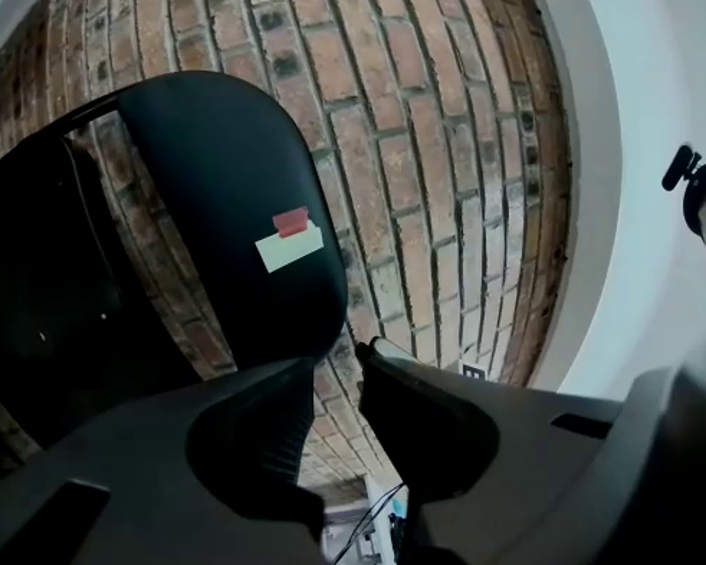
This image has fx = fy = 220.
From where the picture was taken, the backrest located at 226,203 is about 0.20 m away.
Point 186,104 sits 0.14 m from the camera.
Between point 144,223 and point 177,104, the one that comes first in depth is point 177,104.
